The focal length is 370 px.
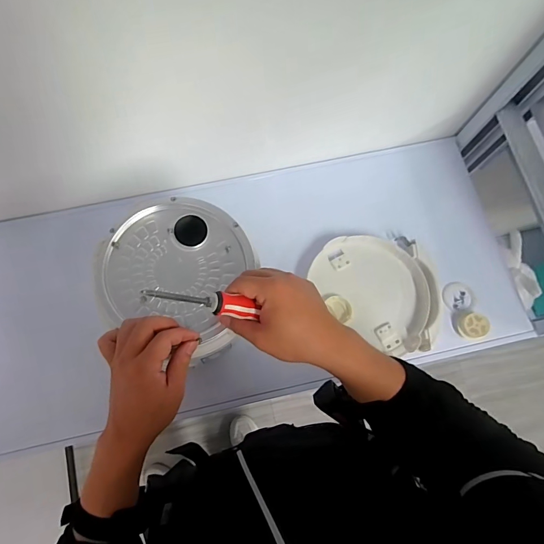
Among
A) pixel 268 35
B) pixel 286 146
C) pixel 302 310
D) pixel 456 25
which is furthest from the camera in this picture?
pixel 286 146

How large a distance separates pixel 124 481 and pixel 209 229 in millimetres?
299

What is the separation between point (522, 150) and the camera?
2.348ft

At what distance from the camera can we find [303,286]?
380mm

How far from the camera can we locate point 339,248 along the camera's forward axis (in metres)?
0.682

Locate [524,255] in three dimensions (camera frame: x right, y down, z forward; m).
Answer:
(0.882, -0.045, 1.438)

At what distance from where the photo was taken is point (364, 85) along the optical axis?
685 millimetres

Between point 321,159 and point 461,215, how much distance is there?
0.953ft

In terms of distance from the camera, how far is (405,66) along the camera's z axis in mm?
636

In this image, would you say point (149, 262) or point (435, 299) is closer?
point (149, 262)

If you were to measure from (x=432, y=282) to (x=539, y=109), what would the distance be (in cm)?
36.1

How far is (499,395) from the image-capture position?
1.873 meters

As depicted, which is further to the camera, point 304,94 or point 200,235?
point 304,94

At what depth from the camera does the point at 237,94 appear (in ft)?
2.451

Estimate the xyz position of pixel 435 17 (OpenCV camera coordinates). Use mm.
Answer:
(218, -343, 583)

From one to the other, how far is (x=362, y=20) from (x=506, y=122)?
12.36 inches

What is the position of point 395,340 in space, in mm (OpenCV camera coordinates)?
(203, 120, 639)

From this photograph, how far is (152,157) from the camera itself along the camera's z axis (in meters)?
0.772

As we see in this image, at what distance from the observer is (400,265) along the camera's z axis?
68.6 cm

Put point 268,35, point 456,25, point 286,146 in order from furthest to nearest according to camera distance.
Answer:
point 286,146 → point 268,35 → point 456,25

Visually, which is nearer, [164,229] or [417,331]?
[164,229]

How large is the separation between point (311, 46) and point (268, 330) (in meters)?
0.540

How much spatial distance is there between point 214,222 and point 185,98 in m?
0.395
